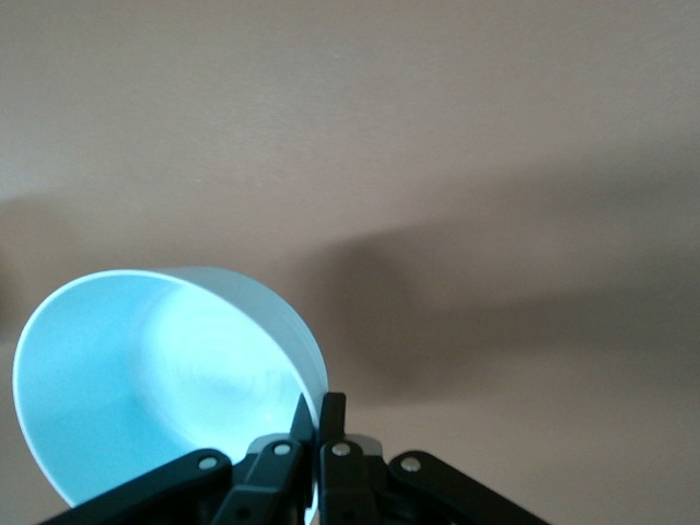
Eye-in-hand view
What's the depth to the point @ [143, 383]? Use cm. No need to be exact. Answer in JSON.
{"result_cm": 19}
What's the distance from my viewpoint to pixel [237, 255]? Use cm. No need to be exact. Answer in JSON.
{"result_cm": 29}
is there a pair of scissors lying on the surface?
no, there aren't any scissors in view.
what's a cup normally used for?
a cup is normally used for holding drinks.
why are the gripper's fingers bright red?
they aren't red, the gripper's fingers are black.
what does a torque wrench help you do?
it helps you tighten a bolt or nut to a set amount of torque.
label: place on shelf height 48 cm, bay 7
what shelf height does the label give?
48 cm
